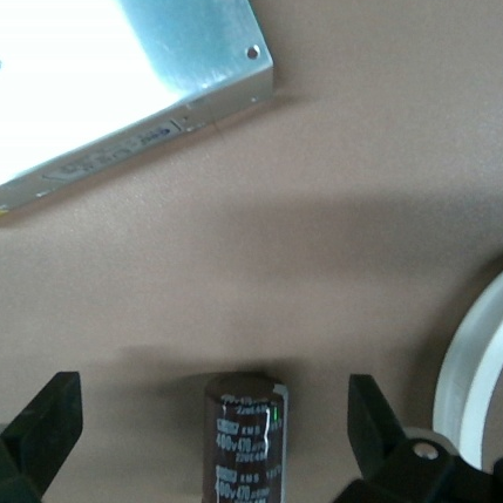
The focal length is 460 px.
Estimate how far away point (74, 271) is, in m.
0.180
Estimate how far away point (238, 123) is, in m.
0.174
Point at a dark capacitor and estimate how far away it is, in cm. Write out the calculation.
Location: (245, 439)
Edge pixels: (204, 437), (285, 439)
Span in pixels = sqrt((285 - 204)^2 + (439 - 437)^2) = 81 px
Real span: about 2.7 cm
Depth = focal length * real span / span in pixels = 460 * 2.7 / 81 = 15.3 cm
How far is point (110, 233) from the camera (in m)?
0.178
